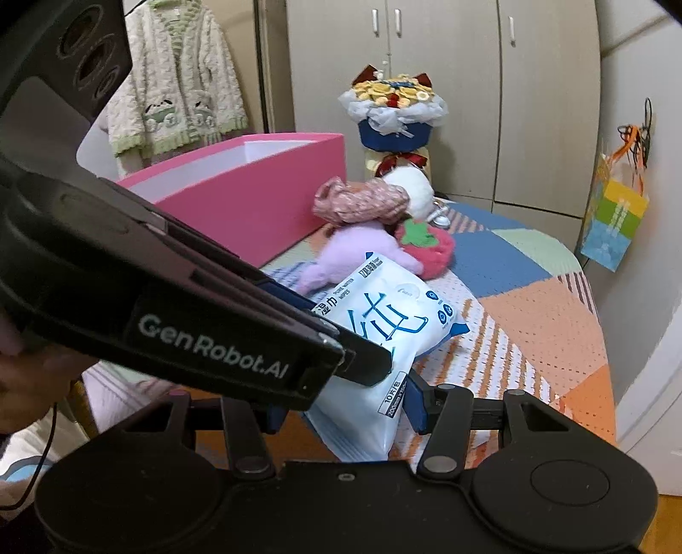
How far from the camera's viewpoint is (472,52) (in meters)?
0.67

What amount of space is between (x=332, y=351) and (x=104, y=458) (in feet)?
0.20

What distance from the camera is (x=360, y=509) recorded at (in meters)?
0.05

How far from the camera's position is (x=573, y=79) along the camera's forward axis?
1.933 ft

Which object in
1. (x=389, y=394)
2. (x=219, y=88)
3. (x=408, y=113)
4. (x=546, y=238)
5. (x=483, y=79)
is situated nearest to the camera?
(x=389, y=394)

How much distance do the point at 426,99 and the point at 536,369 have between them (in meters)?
0.69

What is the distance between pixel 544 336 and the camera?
0.737 ft

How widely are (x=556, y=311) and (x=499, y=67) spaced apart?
0.86 metres

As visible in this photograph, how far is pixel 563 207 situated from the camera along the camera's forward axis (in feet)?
2.77

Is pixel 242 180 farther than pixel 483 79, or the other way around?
pixel 483 79

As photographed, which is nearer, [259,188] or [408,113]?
[259,188]

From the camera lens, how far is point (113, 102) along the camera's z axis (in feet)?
2.20

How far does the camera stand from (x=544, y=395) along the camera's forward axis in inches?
7.01

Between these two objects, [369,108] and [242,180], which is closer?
[242,180]

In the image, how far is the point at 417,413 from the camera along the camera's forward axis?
0.11 meters

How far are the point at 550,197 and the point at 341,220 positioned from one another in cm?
90.6

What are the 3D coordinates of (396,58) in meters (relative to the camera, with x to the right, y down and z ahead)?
(0.162, -0.750, 0.764)

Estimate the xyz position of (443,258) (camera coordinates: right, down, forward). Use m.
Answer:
(0.091, -0.040, 0.281)

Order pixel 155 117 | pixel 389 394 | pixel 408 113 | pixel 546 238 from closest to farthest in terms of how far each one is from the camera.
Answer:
1. pixel 389 394
2. pixel 546 238
3. pixel 408 113
4. pixel 155 117

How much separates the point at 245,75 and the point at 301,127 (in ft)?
1.27

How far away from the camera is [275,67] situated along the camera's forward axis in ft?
3.32

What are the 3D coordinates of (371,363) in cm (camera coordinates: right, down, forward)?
(1.0, 2.4, 12.2)

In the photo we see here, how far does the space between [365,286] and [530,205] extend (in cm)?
99.4
